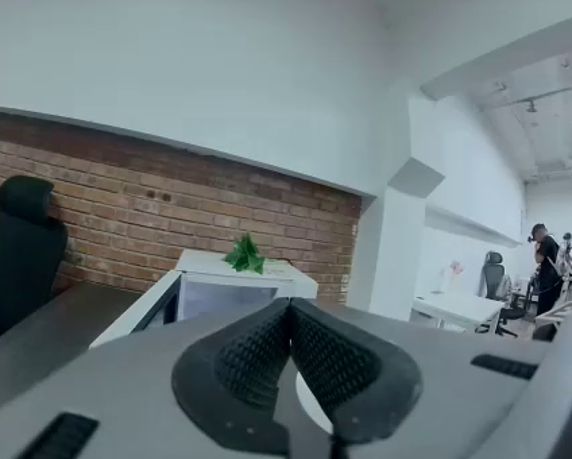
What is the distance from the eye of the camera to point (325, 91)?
91.4 cm

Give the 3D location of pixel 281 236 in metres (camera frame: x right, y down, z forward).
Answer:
(-0.024, 0.038, 1.024)

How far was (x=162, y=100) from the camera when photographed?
2.089 feet

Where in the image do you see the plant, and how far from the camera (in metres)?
[246, 253], 0.652 metres

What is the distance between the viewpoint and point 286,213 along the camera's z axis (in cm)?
102.6

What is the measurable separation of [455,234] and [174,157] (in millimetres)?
2496

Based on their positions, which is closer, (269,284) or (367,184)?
(269,284)

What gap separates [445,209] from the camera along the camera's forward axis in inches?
55.28

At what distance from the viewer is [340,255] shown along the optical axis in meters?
1.180

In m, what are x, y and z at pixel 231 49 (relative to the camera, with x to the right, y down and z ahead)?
(-0.261, -0.825, 0.709)

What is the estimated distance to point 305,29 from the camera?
0.839m

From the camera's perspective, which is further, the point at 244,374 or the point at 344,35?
the point at 344,35

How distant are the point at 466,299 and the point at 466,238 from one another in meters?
0.859

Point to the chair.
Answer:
(20, 255)

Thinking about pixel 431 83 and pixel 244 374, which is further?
pixel 431 83

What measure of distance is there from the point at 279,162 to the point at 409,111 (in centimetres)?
79.3

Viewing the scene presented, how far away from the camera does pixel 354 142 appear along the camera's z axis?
1.003 metres

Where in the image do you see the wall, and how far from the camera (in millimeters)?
(127, 211), 741 millimeters

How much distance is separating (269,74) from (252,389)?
107.0cm

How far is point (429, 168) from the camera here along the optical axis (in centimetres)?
97.2
